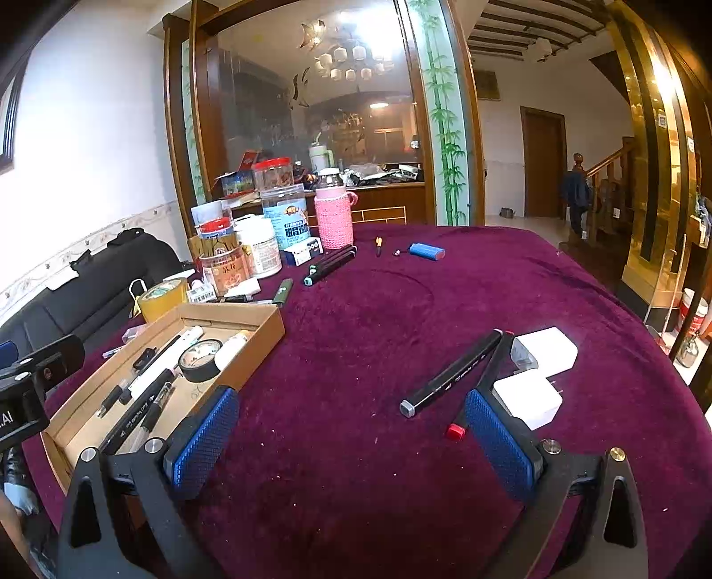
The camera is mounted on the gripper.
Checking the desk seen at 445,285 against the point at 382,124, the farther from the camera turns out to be the point at 382,124.
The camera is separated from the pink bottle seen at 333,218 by 1.9 feet.
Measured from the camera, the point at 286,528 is 0.4 feet away.
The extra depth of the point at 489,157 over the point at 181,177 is 7.2 feet.
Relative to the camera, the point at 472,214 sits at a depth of 4.2 feet.
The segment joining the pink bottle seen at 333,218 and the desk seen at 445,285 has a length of 1.0 feet.
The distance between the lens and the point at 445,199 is 4.3 feet.
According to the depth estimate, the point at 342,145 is 4.2 feet from the camera.
